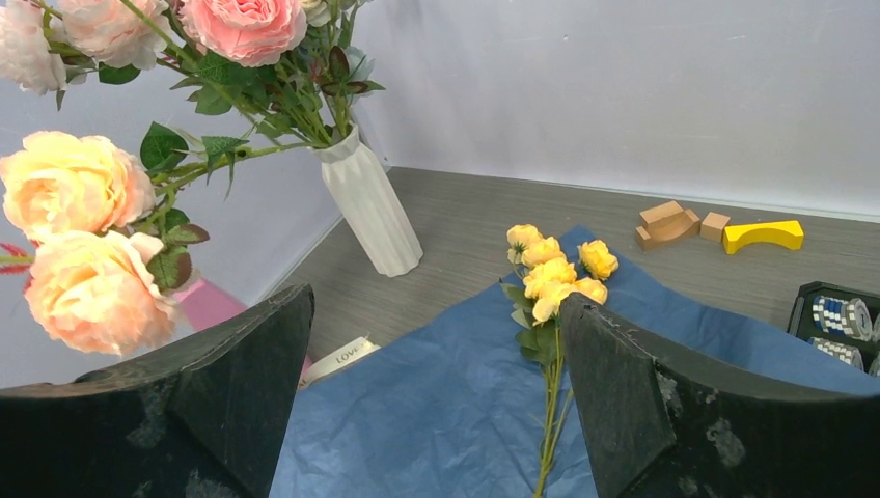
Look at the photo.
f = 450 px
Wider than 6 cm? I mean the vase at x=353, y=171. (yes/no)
Yes

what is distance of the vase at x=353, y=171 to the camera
58.5 cm

